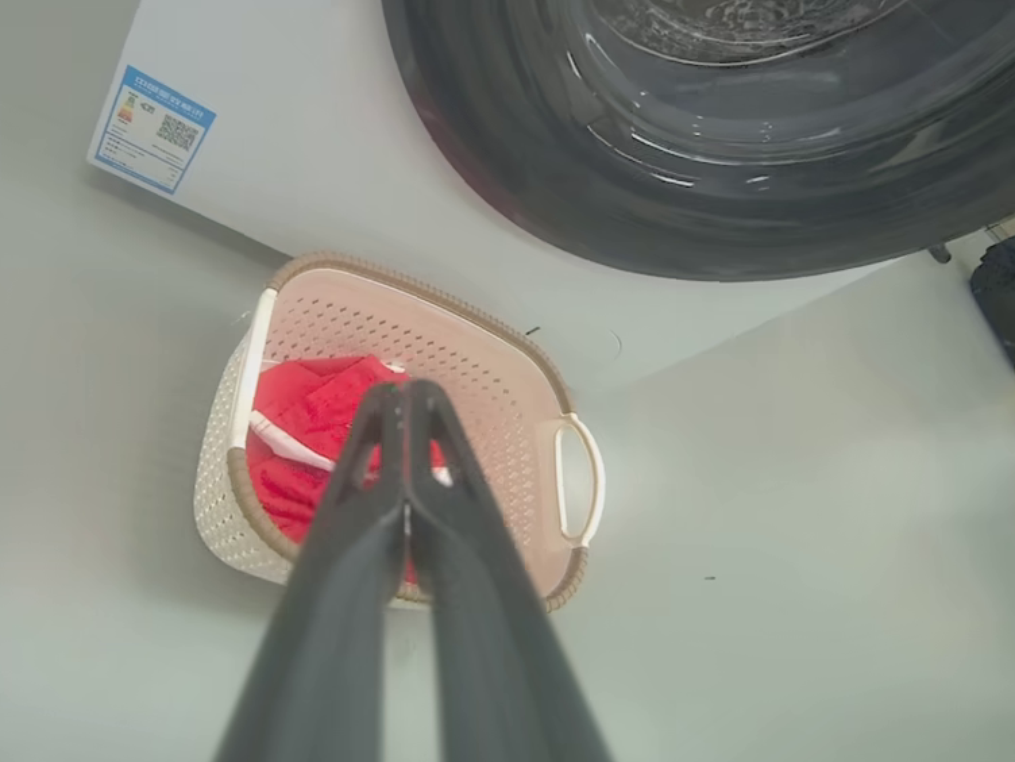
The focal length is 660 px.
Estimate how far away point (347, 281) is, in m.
0.50
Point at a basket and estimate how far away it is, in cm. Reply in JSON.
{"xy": [342, 310], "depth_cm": 53.1}
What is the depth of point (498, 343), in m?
0.57
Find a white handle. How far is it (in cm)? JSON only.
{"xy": [582, 535], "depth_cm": 51.2}
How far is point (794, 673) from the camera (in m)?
0.86
